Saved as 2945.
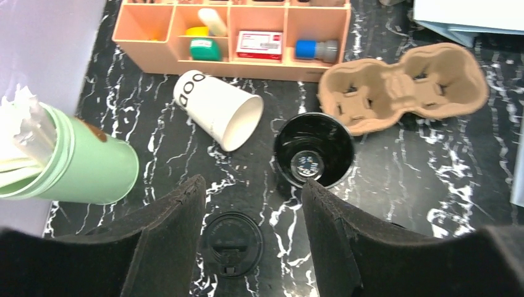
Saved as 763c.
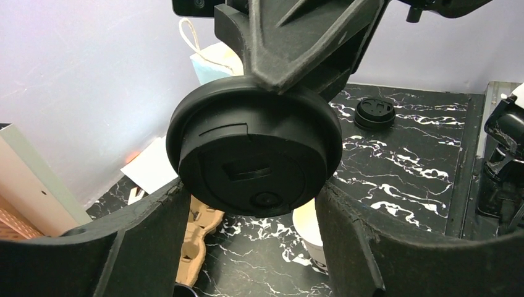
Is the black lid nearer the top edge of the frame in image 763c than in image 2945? yes
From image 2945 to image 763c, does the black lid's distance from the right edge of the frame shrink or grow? shrink
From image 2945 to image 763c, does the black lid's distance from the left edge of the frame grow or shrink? grow
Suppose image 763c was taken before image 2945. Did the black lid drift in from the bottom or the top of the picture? the top
